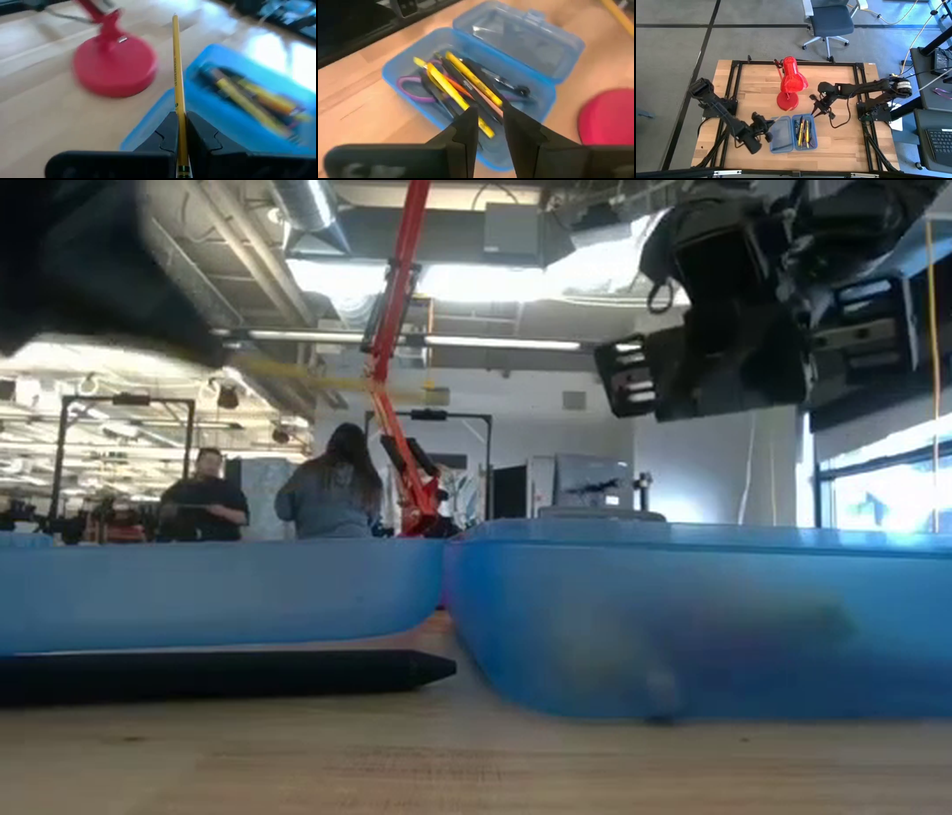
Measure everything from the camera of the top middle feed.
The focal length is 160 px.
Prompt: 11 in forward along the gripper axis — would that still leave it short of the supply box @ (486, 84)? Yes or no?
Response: no

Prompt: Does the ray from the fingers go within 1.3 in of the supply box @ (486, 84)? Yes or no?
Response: yes

